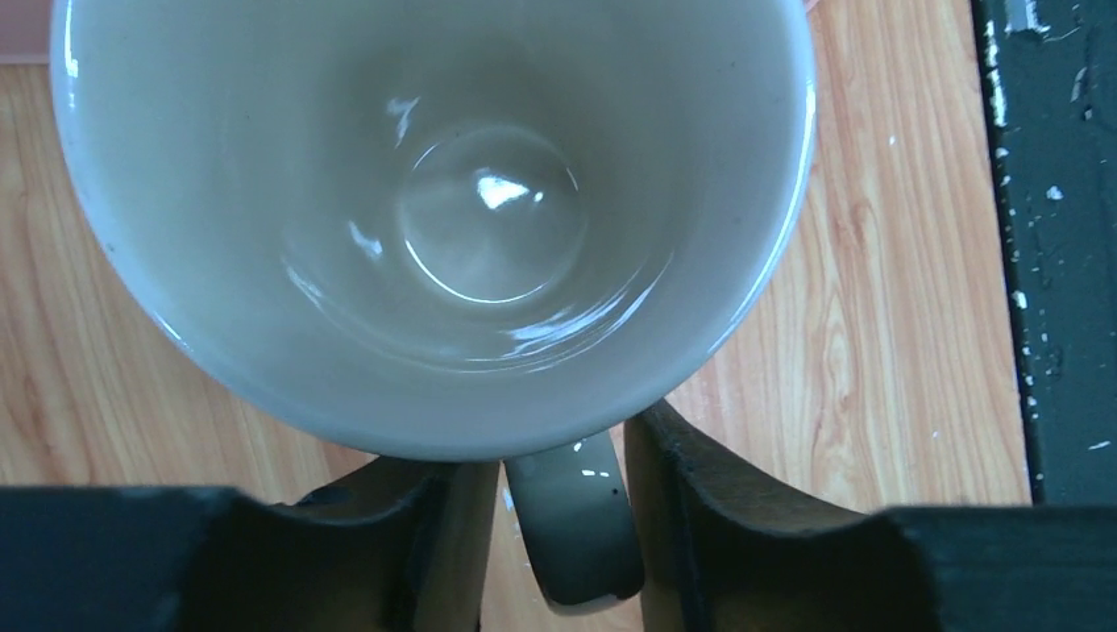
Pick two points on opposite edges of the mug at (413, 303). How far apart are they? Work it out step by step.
Actual span: about 7.7 cm
Opposite edges: (140, 303), (751, 303)
Span in pixels = 751 - 140 = 611 px
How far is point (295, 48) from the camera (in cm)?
10.6
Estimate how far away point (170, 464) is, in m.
0.201
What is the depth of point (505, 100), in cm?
15.7
